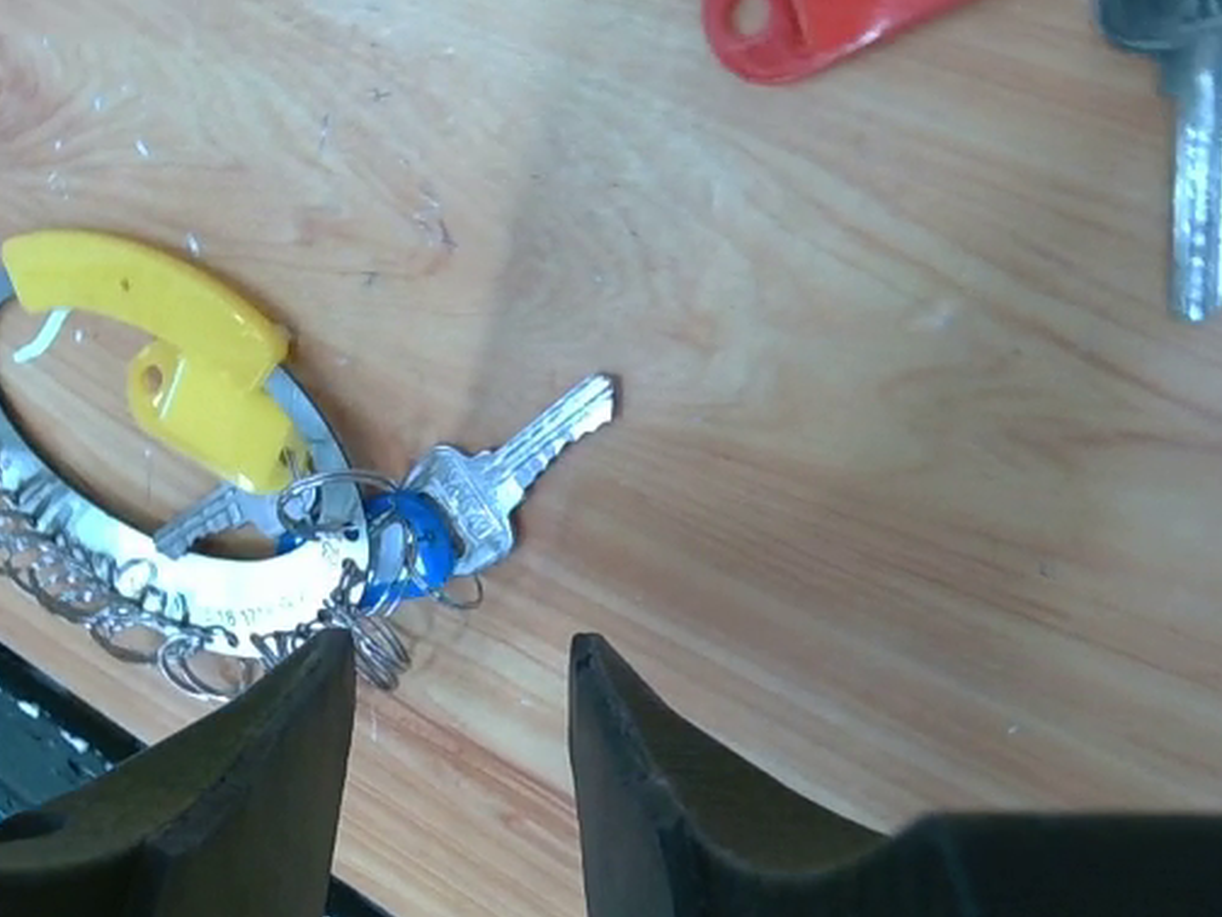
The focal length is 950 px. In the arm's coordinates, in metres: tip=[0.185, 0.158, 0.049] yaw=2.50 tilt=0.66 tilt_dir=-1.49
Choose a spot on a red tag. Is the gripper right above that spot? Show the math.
Red tag: at (784, 15)
Spot straight below the gripper: (558, 566)
Error right in the image ≈ 0.034 m
Error up in the image ≈ 0.092 m
Image right, in the arm's axes = (cos(yaw), sin(yaw)) = (cos(2.50), sin(2.50)) = (-0.801, 0.598)
Image up, in the arm's axes = (-sin(yaw), cos(yaw)) = (-0.598, -0.801)
Move = error right · image right + error up · image up = 0.034 · (-0.801, 0.598) + 0.092 · (-0.598, -0.801) = (-0.082, -0.053) m
New position = tip + move = (0.185, 0.158) + (-0.082, -0.053) = (0.103, 0.105) m
Distance to move = √((-0.082)² + (-0.053)²) = 0.098 m
Lined up (within 0.02 m)? 0.098 ≥ 0.02, so no
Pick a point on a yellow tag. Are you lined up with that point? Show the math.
Yellow tag: at (197, 382)
Spot straight below the gripper: (558, 566)
Error right in the image ≈ -0.082 m
Error up in the image ≈ 0.028 m
Image right, in the arm's axes = (cos(yaw), sin(yaw)) = (cos(2.50), sin(2.50)) = (-0.801, 0.598)
Image up, in the arm's axes = (-sin(yaw), cos(yaw)) = (-0.598, -0.801)
Move = error right · image right + error up · image up = -0.082 · (-0.801, 0.598) + 0.028 · (-0.598, -0.801) = (0.049, -0.071) m
New position = tip + move = (0.185, 0.158) + (0.049, -0.071) = (0.234, 0.087) m
Distance to move = √(0.049² + (-0.071)²) = 0.086 m
Lined up (within 0.02 m)? 0.086 ≥ 0.02, so no
